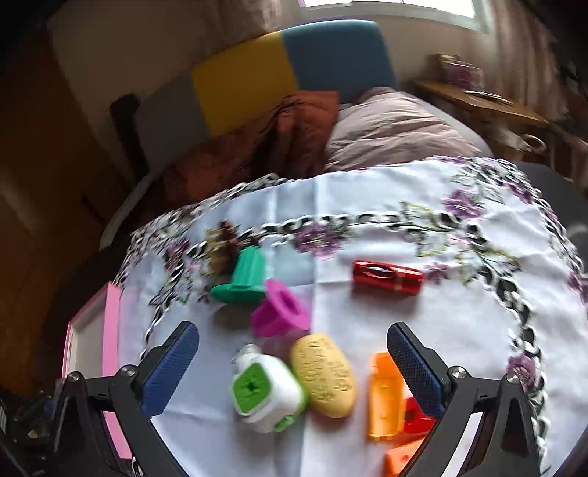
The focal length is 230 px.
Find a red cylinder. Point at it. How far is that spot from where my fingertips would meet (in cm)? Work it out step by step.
Where the fingertips would meet: at (294, 319), depth ≈ 12.9 cm
Red cylinder: at (390, 277), depth ≈ 18.8 cm
Ahead = object depth − fingertip depth = 18.8 − 12.9 = 5.9 cm
Right of the fingertips ≈ 8.6 cm
Down from the fingertips ≈ -1.8 cm
Total distance = √(ahead² + right² + down²) = √(5.9² + 8.6² + (-1.8)²) = 10.6 cm
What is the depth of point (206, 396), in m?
0.176
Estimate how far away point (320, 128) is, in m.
0.485
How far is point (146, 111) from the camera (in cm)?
68.2
